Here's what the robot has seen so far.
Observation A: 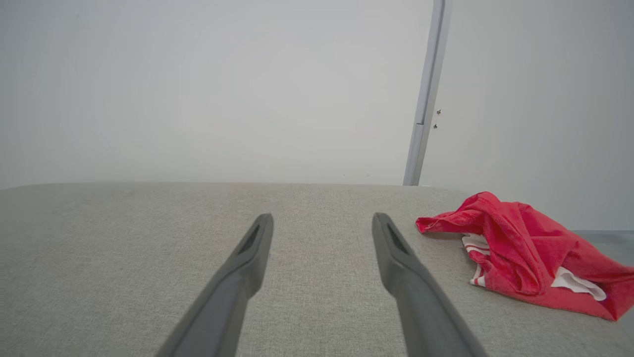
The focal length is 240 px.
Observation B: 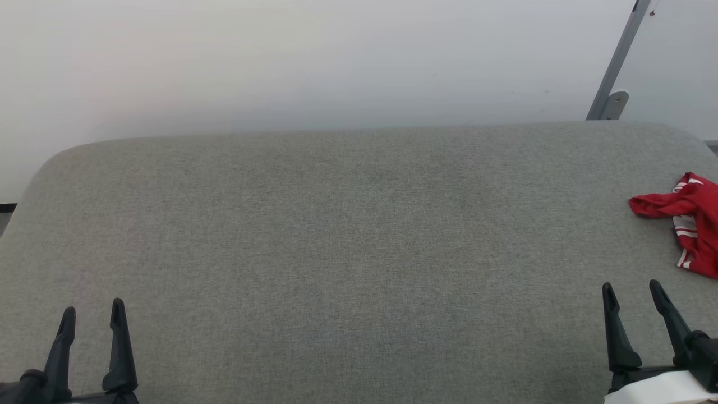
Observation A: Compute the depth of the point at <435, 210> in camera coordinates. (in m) 0.419 metres
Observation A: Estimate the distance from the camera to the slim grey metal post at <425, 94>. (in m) 0.649 metres
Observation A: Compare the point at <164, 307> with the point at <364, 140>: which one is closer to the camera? the point at <164, 307>
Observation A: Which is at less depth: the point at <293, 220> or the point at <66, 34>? the point at <293, 220>
